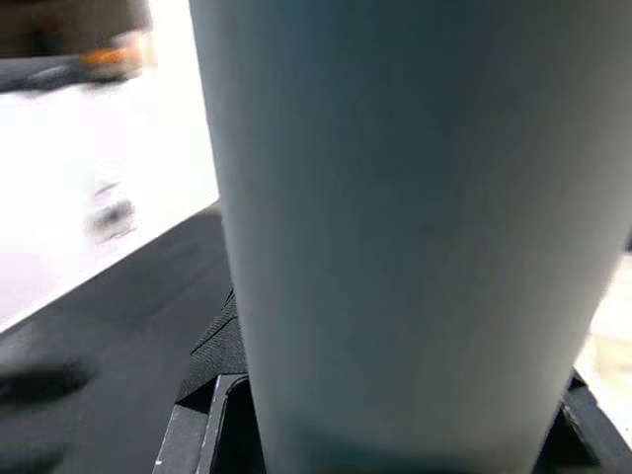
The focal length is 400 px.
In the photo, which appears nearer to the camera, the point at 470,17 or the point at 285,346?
the point at 470,17

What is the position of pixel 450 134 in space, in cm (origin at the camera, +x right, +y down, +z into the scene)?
(1.2, -0.9, 3.5)

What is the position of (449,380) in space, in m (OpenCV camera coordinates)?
(0.016, 0.018, 0.048)

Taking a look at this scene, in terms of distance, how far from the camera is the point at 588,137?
3.7 centimetres

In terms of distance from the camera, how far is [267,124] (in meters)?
0.04

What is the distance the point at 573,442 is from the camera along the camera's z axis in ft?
0.20

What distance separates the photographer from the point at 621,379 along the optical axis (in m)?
0.37

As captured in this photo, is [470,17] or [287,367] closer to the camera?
[470,17]

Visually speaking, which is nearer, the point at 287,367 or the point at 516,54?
the point at 516,54

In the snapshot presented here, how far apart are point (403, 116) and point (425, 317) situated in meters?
0.02

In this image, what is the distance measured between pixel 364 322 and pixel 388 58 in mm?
28

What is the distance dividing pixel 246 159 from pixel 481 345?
0.03 m

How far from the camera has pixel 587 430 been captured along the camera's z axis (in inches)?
2.38

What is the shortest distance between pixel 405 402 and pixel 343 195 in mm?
28

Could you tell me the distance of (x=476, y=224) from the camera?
0.04 metres

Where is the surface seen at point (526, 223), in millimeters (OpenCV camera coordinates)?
(21, -1, 39)

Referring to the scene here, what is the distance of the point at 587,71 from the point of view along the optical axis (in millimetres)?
34

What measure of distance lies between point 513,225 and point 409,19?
0.02m

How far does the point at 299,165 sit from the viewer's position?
0.04 meters

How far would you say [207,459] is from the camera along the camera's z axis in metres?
0.06
